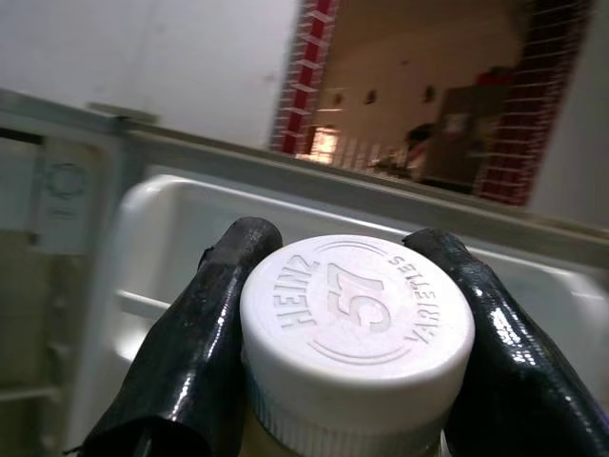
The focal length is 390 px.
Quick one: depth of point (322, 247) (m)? Looks like 0.074 m.
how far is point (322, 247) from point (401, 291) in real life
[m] approx 0.017 m
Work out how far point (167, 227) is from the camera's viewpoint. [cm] Somewhere near 28.7 cm.
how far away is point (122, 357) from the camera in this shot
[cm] Point (122, 357) sits about 26.7 cm away.
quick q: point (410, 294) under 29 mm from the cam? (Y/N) N
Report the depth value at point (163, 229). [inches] Point (163, 229) sits about 11.1 in away.
